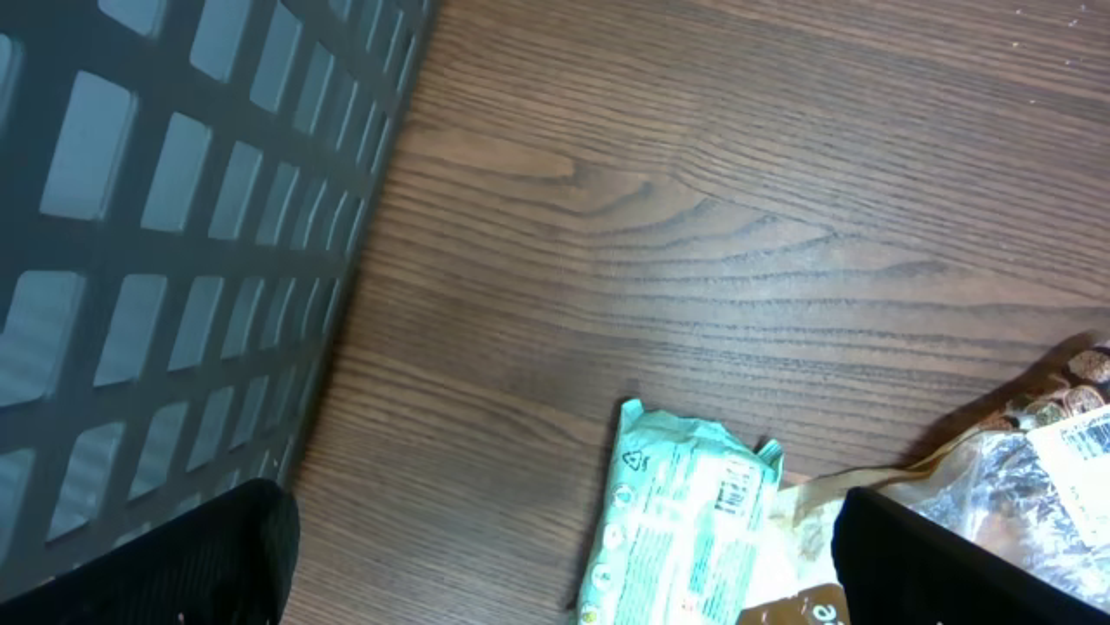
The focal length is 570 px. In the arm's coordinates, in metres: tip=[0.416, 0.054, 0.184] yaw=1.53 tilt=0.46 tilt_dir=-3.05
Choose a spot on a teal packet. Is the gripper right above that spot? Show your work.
Teal packet: pixel (691, 486)
Spot straight below the gripper: (578, 381)
Offset right in the image ≈ 0.052 m
Offset up in the image ≈ -0.044 m
Image right, in the arm's axes = (cos(yaw), sin(yaw)) = (cos(1.53), sin(1.53)) = (0.041, 0.999)
Image up, in the arm's axes = (-sin(yaw), cos(yaw)) = (-0.999, 0.041)
Move = offset right · image right + offset up · image up = 0.052 · (0.041, 0.999) + (-0.044) · (-0.999, 0.041) = (0.046, 0.050) m
Target = tip + move = (0.416, 0.054) + (0.046, 0.050) = (0.462, 0.104) m
Length of the move = √(0.046² + 0.050²) = 0.068 m
Lined up (within 0.02 m)? 0.068 ≥ 0.02, so no
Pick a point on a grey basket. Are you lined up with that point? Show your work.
Grey basket: pixel (202, 113)
Spot straight below the gripper: (578, 381)
Offset right in the image ≈ -0.085 m
Offset up in the image ≈ 0.080 m
Image right, in the arm's axes = (cos(yaw), sin(yaw)) = (cos(1.53), sin(1.53)) = (0.041, 0.999)
Image up, in the arm's axes = (-sin(yaw), cos(yaw)) = (-0.999, 0.041)
Move = offset right · image right + offset up · image up = -0.085 · (0.041, 0.999) + 0.080 · (-0.999, 0.041) = (-0.083, -0.082) m
Target = tip + move = (0.416, 0.054) + (-0.083, -0.082) = (0.333, -0.028) m
Length of the move = √((-0.083)² + (-0.082)²) = 0.117 m
Lined up (within 0.02 m)? 0.117 ≥ 0.02, so no
